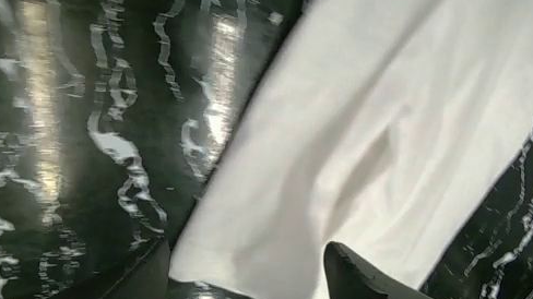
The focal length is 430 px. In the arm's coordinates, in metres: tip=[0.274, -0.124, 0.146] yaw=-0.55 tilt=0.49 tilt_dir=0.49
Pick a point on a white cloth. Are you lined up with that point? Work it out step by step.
White cloth: pixel (437, 42)
Where the gripper would land: (194, 135)
Error right in the image ≈ 0.156 m
Error up in the image ≈ 0.056 m
Image right, in the arm's axes = (cos(yaw), sin(yaw)) = (cos(-0.55), sin(-0.55)) = (0.853, -0.523)
Image up, in the arm's axes = (-sin(yaw), cos(yaw)) = (0.523, 0.853)
Move = error right × image right + error up × image up = 0.156 × (0.853, -0.523) + 0.056 × (0.523, 0.853) = (0.162, -0.034) m
Target = tip + move = (0.274, -0.124) + (0.162, -0.034) = (0.436, -0.158) m
Length of the move = √(0.162² + (-0.034)²) = 0.166 m
Lined up (within 0.02 m)? 0.166 ≥ 0.02, so no
